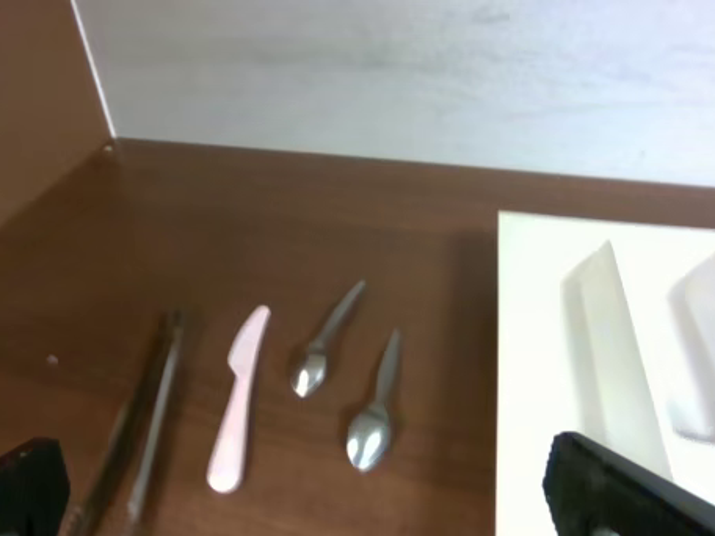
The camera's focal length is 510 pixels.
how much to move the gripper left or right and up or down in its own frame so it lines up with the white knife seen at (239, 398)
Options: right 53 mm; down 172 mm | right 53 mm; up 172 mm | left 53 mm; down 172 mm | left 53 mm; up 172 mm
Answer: left 53 mm; down 172 mm
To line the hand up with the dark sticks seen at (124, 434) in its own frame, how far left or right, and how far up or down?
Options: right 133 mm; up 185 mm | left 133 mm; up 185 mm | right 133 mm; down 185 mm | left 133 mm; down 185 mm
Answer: left 133 mm; down 185 mm
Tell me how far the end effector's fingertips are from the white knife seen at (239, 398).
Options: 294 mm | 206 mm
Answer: 294 mm
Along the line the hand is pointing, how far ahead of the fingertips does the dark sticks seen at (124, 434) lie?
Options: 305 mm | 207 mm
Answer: 207 mm
